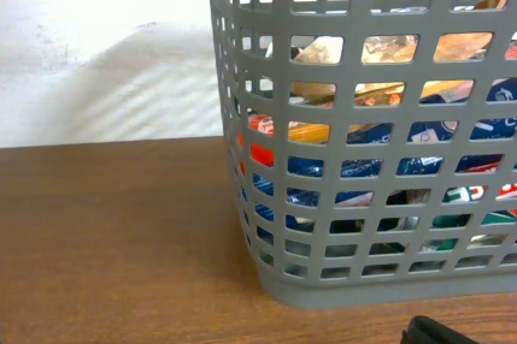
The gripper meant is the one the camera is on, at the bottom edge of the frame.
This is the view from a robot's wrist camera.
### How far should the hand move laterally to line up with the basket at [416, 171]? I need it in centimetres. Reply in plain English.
The lateral shift required before the jaws line up with the basket at [416, 171] is 12.2 centimetres to the right.

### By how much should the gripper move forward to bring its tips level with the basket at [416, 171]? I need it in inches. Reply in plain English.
The axial distance from the jaws to the basket at [416, 171] is 5.8 inches.

